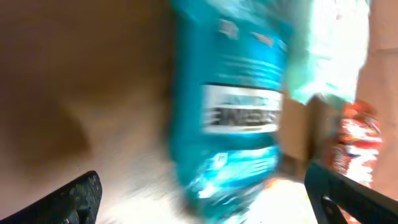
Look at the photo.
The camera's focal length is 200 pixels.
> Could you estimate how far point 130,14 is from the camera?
Maybe 110 millimeters.
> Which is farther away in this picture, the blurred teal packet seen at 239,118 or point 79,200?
It's the blurred teal packet seen at 239,118.
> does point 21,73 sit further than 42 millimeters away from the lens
yes
